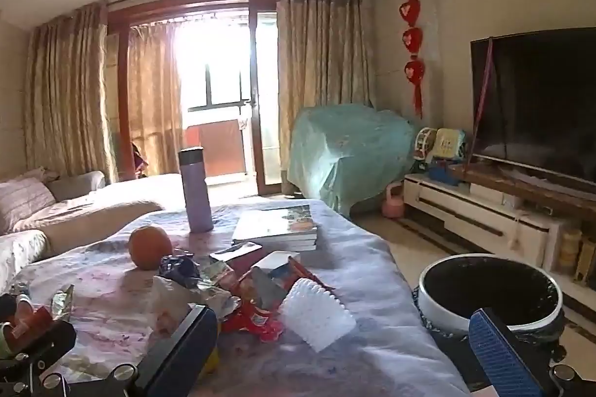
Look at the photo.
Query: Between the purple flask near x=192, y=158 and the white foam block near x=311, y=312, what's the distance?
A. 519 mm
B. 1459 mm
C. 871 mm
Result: A. 519 mm
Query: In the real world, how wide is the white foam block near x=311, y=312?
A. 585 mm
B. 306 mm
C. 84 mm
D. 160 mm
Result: C. 84 mm
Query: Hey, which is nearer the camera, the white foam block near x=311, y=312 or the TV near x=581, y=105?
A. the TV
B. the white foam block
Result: B. the white foam block
